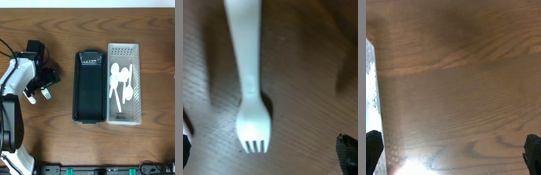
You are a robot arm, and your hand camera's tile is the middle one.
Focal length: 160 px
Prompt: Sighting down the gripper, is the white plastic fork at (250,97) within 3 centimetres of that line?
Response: Yes.

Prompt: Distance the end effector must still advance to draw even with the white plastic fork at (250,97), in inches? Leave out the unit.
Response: 1

